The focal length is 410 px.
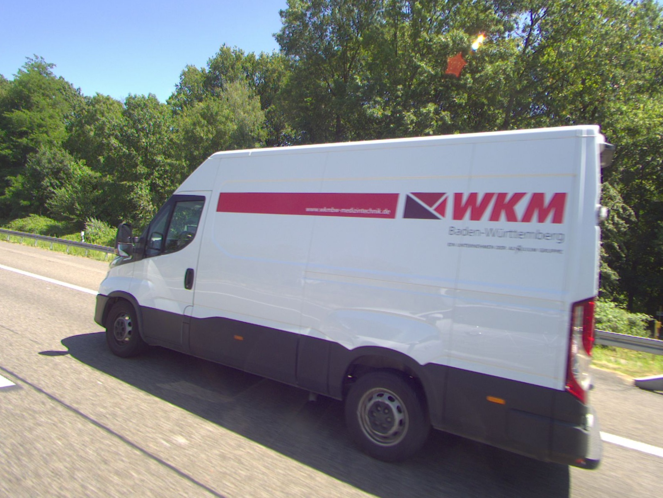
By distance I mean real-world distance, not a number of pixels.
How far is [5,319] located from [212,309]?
4071 millimetres

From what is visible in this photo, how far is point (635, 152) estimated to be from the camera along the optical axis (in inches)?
105

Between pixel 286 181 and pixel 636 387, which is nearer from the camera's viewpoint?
pixel 286 181

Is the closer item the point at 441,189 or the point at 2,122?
the point at 441,189

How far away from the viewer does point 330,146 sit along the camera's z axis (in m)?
3.97

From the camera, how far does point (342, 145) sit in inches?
151

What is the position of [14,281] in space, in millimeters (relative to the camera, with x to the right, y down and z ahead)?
(-7798, 763, 10119)

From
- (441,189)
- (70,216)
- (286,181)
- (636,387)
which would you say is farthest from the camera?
(70,216)

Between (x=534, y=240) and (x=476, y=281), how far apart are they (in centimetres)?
47

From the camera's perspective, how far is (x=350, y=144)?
149 inches

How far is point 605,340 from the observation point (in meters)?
2.50

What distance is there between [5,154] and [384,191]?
2766 inches

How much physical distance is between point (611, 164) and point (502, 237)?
2.65 feet

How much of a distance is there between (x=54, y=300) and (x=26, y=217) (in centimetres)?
6106

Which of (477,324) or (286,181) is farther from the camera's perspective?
(286,181)

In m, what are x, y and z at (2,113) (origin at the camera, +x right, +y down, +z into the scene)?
(-47.57, -18.75, 60.20)

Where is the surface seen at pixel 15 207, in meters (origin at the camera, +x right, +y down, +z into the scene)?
(-42.49, -5.31, 55.66)

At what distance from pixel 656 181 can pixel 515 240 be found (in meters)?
0.89

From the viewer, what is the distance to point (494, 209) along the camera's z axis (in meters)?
3.00

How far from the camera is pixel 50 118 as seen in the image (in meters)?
61.0

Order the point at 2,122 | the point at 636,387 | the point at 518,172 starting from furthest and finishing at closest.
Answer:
the point at 2,122 > the point at 636,387 > the point at 518,172

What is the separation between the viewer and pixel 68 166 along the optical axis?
55.9m

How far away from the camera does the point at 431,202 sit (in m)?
3.26
